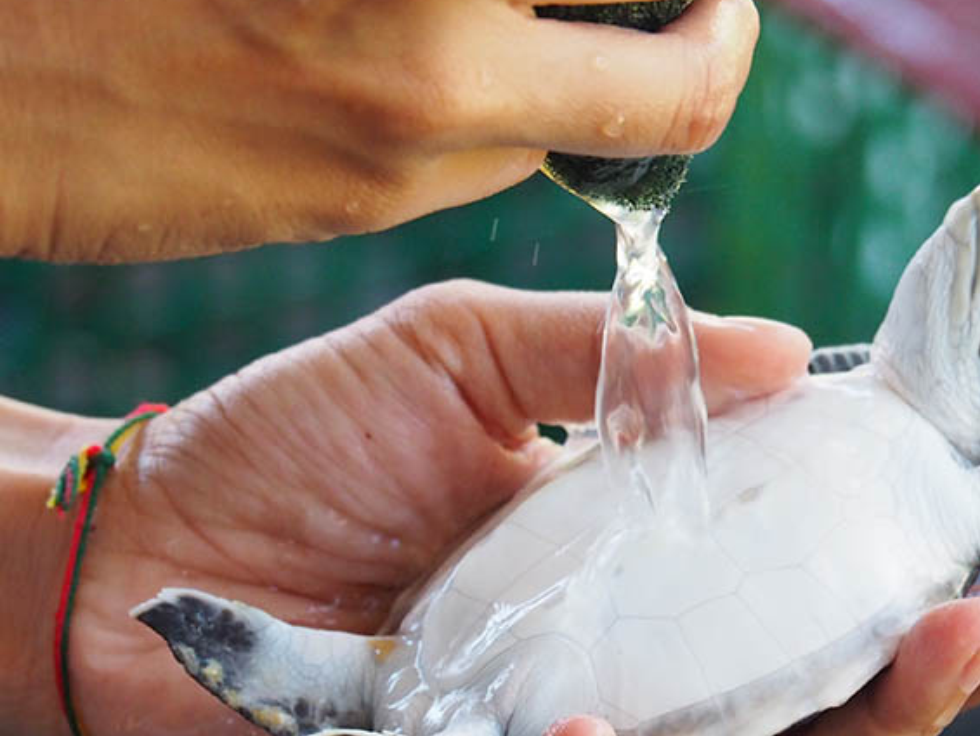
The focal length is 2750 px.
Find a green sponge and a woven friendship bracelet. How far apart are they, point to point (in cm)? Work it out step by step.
Green sponge: at (611, 169), depth ≈ 34.9 cm
Woven friendship bracelet: at (80, 507), depth ≈ 44.9 cm
Gap in the image plane ≈ 9.9 cm
Depth gap = 44.9 − 34.9 = 10.0 cm
Straight-line distance = √(gap in the image plane² + depth gap²) = √(9.9² + 10.0²) = 14.1 cm
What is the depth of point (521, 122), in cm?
32.1
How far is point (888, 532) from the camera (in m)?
0.409
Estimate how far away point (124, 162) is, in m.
0.327
